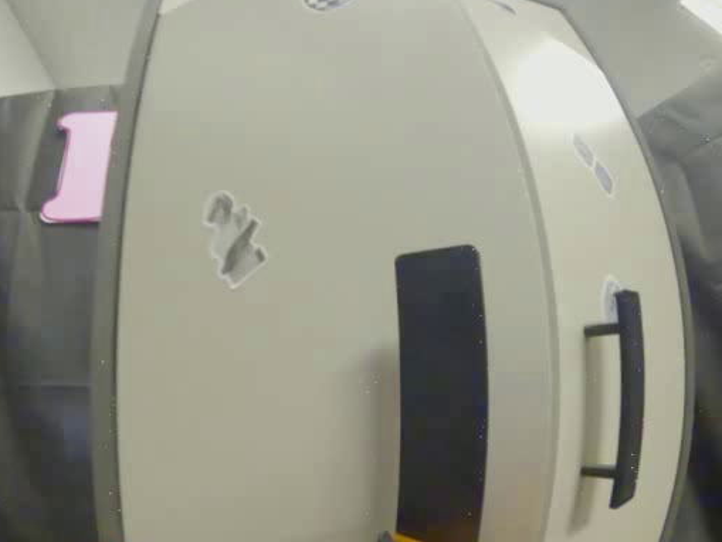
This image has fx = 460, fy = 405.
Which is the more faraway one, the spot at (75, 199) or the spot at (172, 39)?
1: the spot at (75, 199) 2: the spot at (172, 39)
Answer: 1
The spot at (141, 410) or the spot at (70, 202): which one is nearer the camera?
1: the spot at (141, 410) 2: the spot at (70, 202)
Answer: 1
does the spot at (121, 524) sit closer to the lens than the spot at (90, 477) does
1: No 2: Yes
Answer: 2
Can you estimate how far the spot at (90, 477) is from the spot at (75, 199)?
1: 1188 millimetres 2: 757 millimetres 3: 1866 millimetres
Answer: 2
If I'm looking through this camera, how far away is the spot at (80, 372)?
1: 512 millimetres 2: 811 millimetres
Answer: 2
